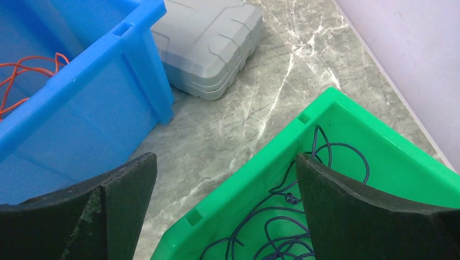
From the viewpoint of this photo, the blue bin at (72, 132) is 0.148 m away.
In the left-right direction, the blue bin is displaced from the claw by 0.097 m left.
